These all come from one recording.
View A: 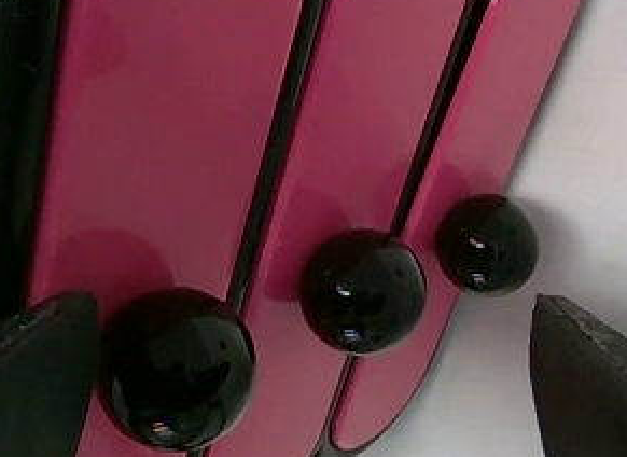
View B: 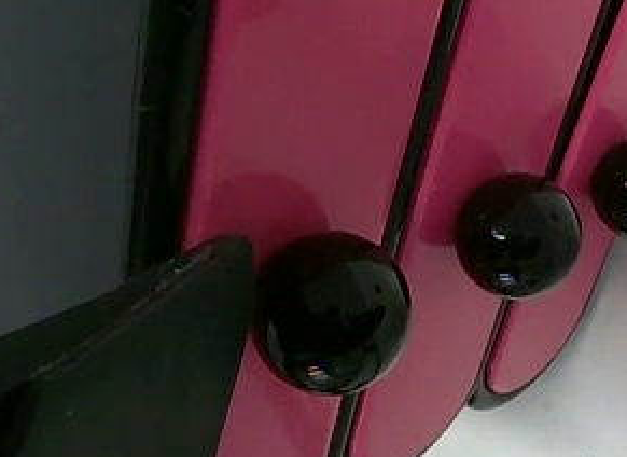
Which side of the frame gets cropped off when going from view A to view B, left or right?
right
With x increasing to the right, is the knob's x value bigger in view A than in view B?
no
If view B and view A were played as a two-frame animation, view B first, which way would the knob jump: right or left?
left
